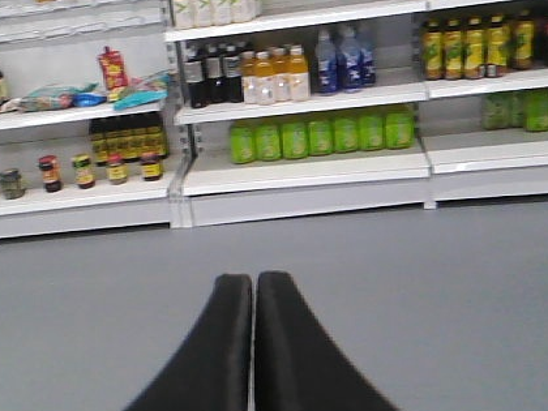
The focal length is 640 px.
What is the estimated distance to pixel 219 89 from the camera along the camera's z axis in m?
2.320

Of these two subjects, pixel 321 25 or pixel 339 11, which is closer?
pixel 339 11

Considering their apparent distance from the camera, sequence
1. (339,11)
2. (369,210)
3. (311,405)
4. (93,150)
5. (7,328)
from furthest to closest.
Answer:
(93,150)
(369,210)
(339,11)
(7,328)
(311,405)

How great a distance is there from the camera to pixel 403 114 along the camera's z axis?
2.346 meters

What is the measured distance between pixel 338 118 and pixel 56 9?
1169 mm

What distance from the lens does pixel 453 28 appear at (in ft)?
7.213

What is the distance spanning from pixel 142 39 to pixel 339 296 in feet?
4.323

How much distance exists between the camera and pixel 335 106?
2.199 m

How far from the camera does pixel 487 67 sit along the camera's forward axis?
2.199 metres

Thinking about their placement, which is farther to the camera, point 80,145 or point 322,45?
point 80,145

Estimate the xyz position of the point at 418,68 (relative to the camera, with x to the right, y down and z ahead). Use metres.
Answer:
(0.542, -0.517, 2.428)

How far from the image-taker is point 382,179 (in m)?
2.243

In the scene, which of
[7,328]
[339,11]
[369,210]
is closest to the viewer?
[7,328]

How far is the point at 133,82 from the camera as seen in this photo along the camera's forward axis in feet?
8.178

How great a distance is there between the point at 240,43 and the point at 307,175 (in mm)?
539

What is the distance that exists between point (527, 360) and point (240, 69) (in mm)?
1308

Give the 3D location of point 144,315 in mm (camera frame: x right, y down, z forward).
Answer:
(-375, 315, 1881)

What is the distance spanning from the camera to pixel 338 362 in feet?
0.293

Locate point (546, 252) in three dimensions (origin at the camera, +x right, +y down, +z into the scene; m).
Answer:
(0.790, 0.134, 1.940)

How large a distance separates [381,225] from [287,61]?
0.640 metres

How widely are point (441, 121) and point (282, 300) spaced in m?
2.511

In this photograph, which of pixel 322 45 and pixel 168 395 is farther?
pixel 322 45

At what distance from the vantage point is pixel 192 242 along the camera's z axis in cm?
226.0
